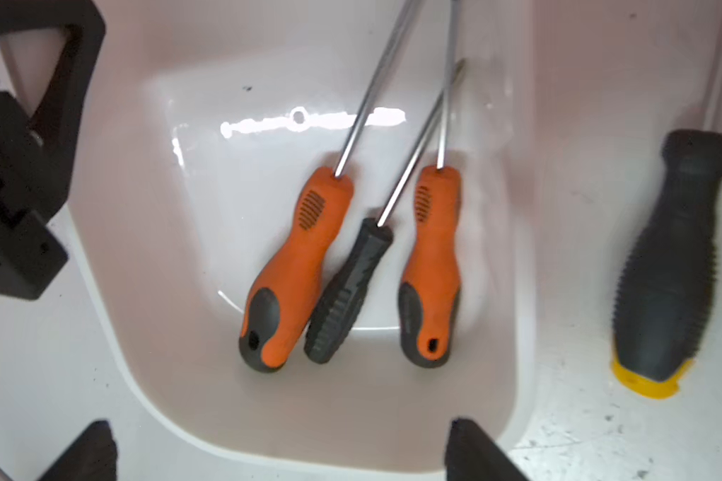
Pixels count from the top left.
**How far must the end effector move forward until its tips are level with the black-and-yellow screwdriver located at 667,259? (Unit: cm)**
7.2 cm

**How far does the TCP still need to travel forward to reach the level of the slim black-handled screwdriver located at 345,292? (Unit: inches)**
4.4 in

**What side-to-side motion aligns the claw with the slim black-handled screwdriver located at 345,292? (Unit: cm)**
right 2.3 cm

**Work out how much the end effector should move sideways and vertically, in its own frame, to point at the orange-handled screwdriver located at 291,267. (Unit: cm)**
left 0.2 cm / down 4.6 cm

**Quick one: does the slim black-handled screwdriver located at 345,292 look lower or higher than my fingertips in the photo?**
higher

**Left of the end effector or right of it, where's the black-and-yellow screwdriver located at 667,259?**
right

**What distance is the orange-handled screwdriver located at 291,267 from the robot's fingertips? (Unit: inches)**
4.9 in

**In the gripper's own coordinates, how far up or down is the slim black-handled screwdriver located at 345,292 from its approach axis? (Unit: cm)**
down 5.5 cm

